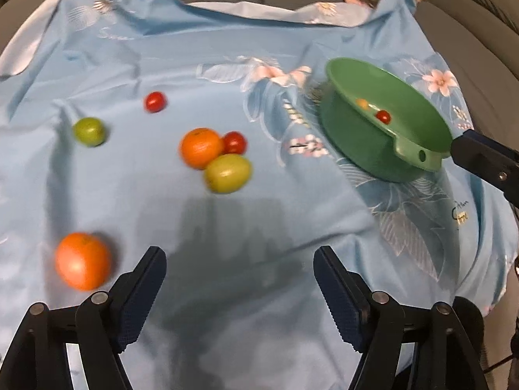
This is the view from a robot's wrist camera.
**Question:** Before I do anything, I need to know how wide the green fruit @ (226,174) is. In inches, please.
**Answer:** 1.7 inches.

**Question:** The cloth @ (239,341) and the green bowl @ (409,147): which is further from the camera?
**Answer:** The green bowl.

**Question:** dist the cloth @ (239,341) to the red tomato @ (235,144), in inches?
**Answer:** 7.0 inches.

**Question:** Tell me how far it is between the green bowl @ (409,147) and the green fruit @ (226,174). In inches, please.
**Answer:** 6.9 inches.

